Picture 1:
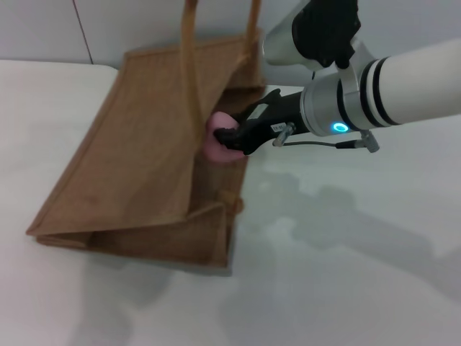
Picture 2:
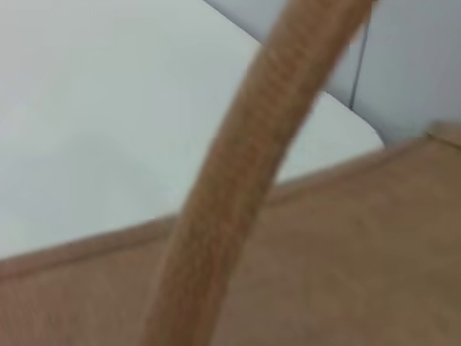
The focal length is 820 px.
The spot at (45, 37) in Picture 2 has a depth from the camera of 58 centimetres.
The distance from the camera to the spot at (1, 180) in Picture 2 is 45 centimetres.
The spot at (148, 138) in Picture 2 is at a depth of 50 centimetres.
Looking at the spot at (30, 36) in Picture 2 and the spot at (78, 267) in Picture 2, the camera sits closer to the spot at (78, 267) in Picture 2.
